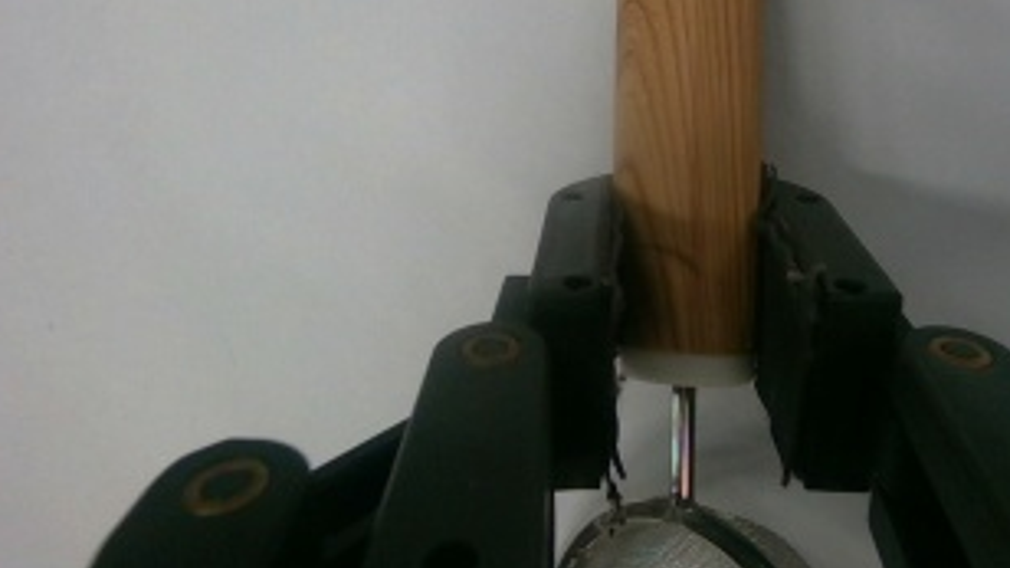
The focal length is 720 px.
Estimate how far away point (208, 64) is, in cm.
14.8
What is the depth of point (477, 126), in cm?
13.0
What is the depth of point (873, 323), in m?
0.074
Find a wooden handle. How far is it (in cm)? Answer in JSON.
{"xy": [686, 146], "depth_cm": 9.4}
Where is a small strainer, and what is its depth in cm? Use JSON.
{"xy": [657, 549], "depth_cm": 9.2}
